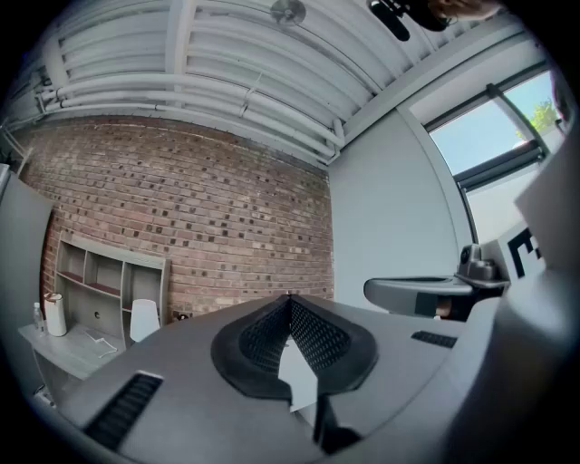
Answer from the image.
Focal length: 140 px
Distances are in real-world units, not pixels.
Prompt: How far from the spot at (327,148) is the spot at (247,207)? Answer in a sentence.
Response: Taking depth into account, the spot at (247,207) and the spot at (327,148) are 100.1 centimeters apart.

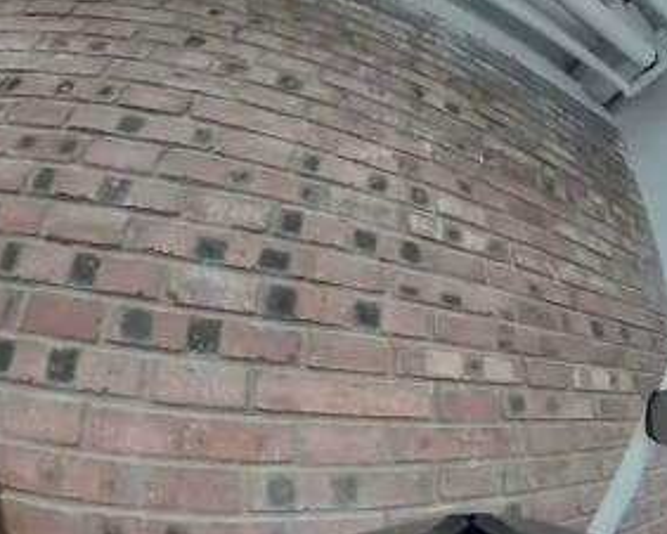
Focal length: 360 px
Prompt: How far from the spot at (497,121) is the spot at (154,376)? Answer in a sentence.
Response: Taking depth into account, the spot at (154,376) and the spot at (497,121) are 86.6 centimeters apart.

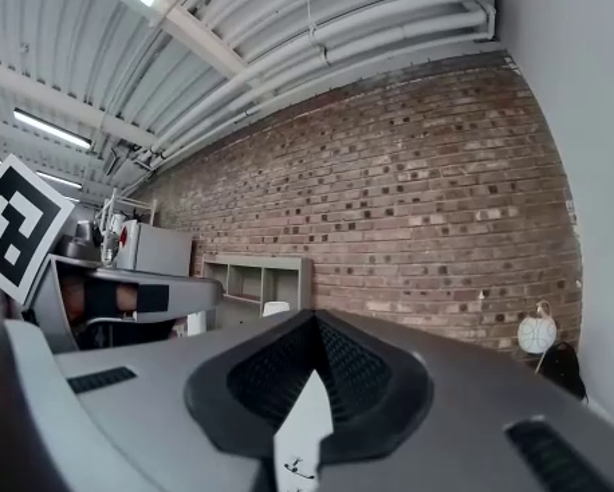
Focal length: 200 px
Prompt: How far from the spot at (483,266) is the spot at (313,177)? Answer in a sentence.
Response: Taking depth into account, the spot at (313,177) and the spot at (483,266) are 102.7 centimeters apart.

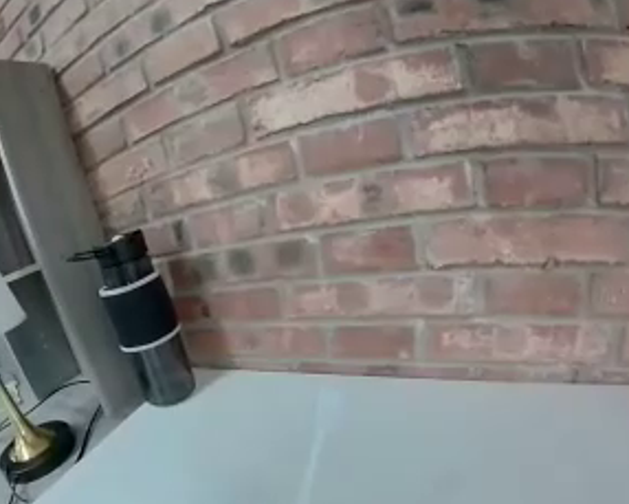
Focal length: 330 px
Prompt: How far from the spot at (482,174) is the spot at (205,214)? Answer in a sentence.
Response: Taking depth into account, the spot at (205,214) and the spot at (482,174) are 32.8 centimeters apart.

